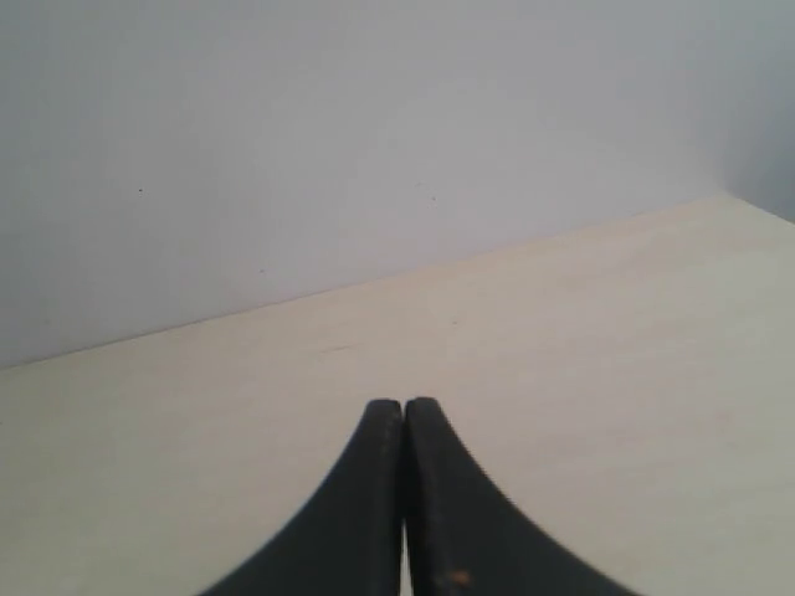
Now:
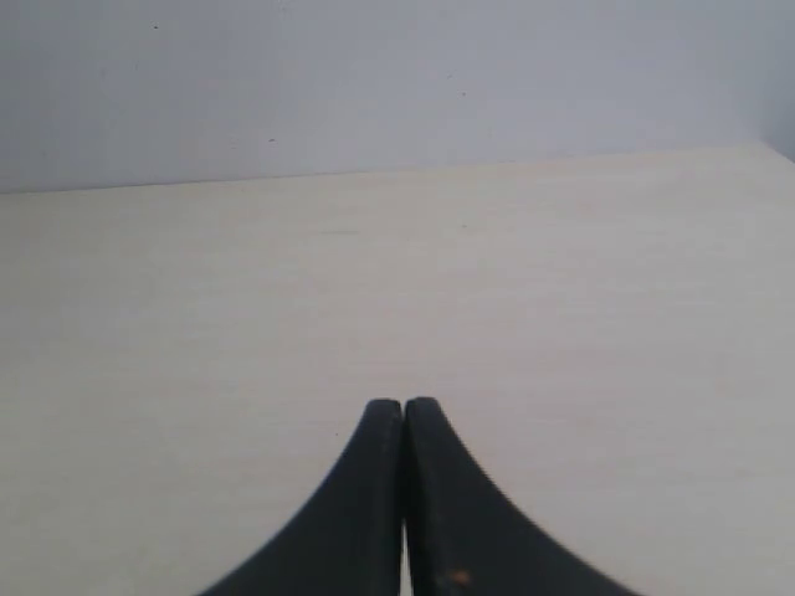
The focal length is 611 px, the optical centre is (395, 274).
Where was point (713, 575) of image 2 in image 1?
out of view
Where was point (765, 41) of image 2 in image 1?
[703, 103]
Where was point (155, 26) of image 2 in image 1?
[140, 187]
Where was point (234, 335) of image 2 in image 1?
[245, 472]
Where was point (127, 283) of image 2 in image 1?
[137, 435]
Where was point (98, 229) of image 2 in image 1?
[106, 384]
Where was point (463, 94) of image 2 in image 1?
[434, 197]
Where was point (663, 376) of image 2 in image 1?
[670, 444]
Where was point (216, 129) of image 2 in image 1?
[208, 268]
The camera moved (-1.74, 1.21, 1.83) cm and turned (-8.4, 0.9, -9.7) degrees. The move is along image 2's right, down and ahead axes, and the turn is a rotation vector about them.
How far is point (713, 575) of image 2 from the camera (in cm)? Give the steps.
In image 1: out of view, so can't triangulate
Estimated depth ≈ 27.9 cm
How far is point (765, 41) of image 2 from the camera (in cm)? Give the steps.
In image 1: (703, 103)
Lens distortion: small
Without the rotation = (703, 103) rotated by (8.4, -0.9, 9.7) degrees = (738, 61)
Shift in x = 738 − 765 = -27 px
Pixels from centre = 738 − 395 = 343 px
Depth = (focal length × move right − pixels from centre × move ahead) ÷ shift = (611 × (-1.74) − 343 × 1.83) ÷ (-27) = (-1063.14 − 627.69) ÷ (-27) = -1690.83 ÷ (-27) = 62.6 cm
